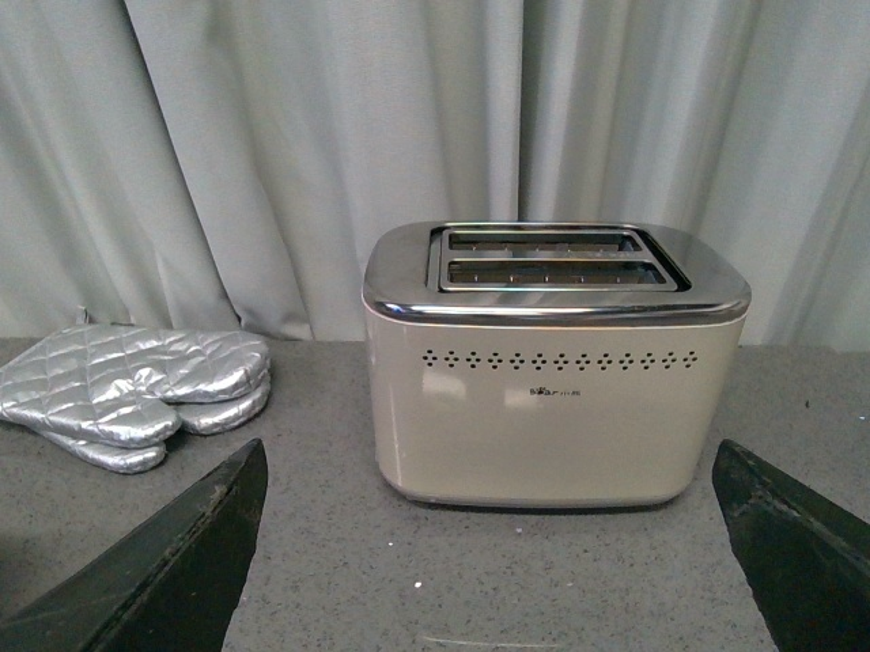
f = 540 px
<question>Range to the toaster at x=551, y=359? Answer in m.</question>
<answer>Maybe 0.329 m.</answer>
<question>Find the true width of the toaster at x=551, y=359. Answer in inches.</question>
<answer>About 9.0 in, judging by the image.</answer>
